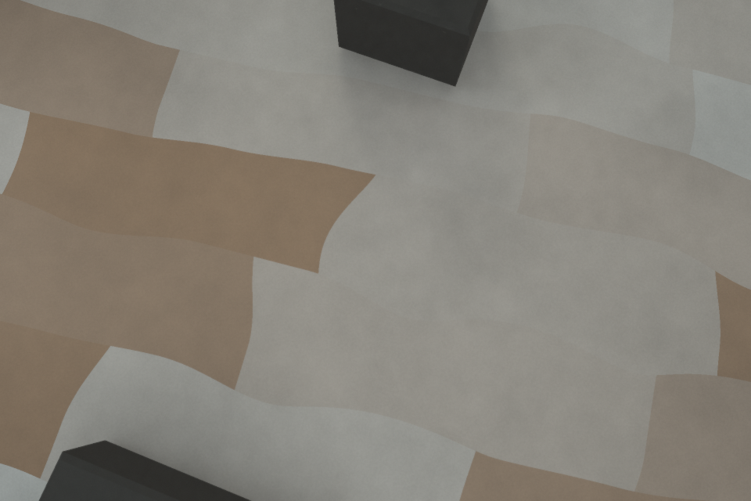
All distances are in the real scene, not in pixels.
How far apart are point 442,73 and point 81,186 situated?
6.57 inches

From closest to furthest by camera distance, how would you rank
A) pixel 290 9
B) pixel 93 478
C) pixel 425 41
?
pixel 93 478 → pixel 425 41 → pixel 290 9

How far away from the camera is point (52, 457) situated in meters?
0.209

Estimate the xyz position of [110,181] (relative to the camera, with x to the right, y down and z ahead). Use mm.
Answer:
(-117, -31, 235)

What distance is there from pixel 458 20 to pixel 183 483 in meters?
0.202

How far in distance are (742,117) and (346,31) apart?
18.4cm

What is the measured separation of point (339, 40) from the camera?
0.794 ft

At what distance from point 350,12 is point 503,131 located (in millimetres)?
84

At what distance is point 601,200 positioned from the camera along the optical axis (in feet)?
0.766

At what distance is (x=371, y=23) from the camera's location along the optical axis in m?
0.222

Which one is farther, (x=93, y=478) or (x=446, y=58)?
(x=446, y=58)

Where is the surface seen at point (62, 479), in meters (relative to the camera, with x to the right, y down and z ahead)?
(-0.104, 0.076, 0.176)

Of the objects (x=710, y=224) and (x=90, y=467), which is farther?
(x=710, y=224)

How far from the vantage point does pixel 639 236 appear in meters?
0.230

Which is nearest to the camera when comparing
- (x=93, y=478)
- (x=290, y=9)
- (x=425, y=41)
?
(x=93, y=478)

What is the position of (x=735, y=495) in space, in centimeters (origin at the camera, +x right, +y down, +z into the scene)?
(14.1, 9.6, 20.7)

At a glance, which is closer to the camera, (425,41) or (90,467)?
(90,467)

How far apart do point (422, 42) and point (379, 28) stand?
19 millimetres

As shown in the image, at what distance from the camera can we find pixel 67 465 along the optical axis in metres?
0.177

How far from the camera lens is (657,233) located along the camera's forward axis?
23.0cm

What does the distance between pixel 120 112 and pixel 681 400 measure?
27.1 cm

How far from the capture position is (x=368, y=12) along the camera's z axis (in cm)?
21.5

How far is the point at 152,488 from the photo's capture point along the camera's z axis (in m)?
0.178
